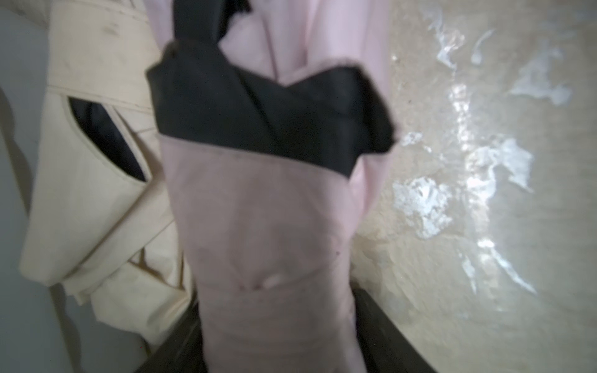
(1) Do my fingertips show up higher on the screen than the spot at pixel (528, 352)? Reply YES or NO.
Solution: YES.
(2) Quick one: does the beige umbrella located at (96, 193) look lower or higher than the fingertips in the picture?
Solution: Higher.
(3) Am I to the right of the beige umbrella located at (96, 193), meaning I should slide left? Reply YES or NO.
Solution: YES.
